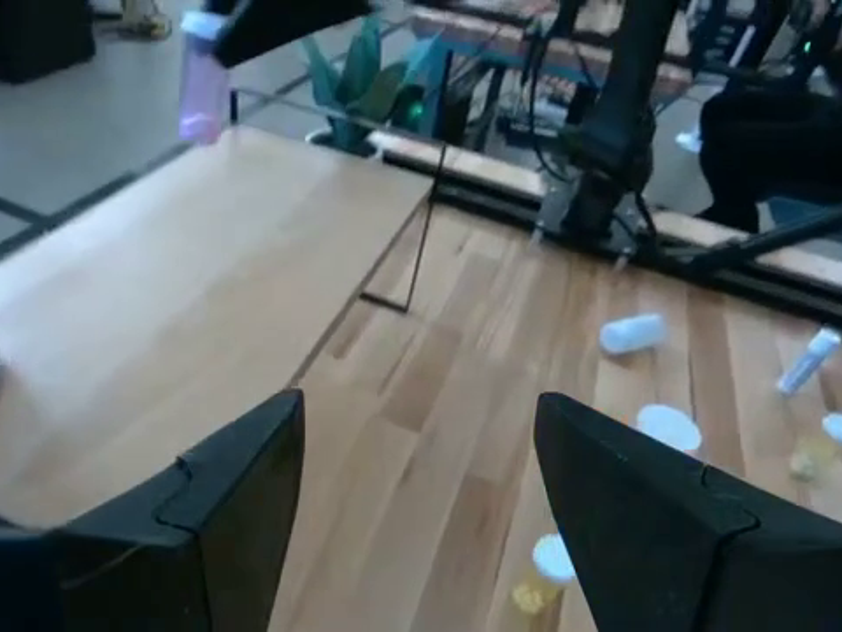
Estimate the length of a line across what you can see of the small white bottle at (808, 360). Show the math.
Actual size ≈ 7.6 cm
Opposite edges: (780, 391), (835, 332)
Size in the image = √((835 - 780)² + (391 - 332)²) = 81 px
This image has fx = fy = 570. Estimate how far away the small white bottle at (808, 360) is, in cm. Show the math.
Depth = focal length × actual size / size in the image = 570 × 7.6 / 81 = 53.5 cm
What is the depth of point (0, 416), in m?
0.259
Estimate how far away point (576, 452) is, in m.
0.090
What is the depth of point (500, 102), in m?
2.746
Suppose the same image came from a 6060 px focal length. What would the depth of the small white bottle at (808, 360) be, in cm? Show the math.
Depth = focal length × actual size / size in the image = 6060 × 7.6 / 81 = 568.6 cm
